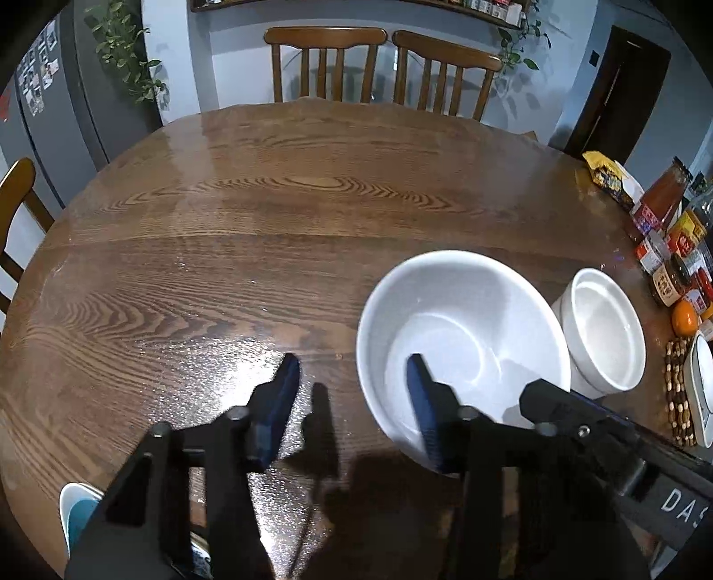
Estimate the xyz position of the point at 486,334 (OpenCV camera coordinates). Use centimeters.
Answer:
(8.1, 2.7, 15.9)

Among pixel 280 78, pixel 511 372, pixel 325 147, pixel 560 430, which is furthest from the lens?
pixel 280 78

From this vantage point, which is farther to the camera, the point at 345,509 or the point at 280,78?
the point at 280,78

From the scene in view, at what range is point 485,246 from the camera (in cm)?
21.8

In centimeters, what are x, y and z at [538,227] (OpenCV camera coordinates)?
(19.5, -6.9, 24.4)

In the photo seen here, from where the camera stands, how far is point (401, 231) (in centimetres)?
21.6

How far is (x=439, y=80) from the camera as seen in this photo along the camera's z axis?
793 millimetres

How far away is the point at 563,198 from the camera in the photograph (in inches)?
11.57

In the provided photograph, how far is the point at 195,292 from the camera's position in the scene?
171 millimetres

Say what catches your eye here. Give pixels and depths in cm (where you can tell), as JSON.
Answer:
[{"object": "orange", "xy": [684, 318]}, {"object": "wide white bowl", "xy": [464, 339], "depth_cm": 16.2}, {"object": "table", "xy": [267, 200], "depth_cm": 22.6}, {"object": "deeper white bowl", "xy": [601, 330]}, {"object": "blue plate", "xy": [78, 513]}]

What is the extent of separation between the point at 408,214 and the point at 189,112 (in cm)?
123.4

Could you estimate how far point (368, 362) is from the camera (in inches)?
4.32

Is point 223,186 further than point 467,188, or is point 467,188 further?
point 467,188

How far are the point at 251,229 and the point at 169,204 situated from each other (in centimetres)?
11.4

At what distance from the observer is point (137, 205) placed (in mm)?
220

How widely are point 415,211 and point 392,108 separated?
27.3 centimetres

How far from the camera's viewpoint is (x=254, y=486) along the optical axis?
4.37 inches

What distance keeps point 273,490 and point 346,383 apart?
0.075 meters
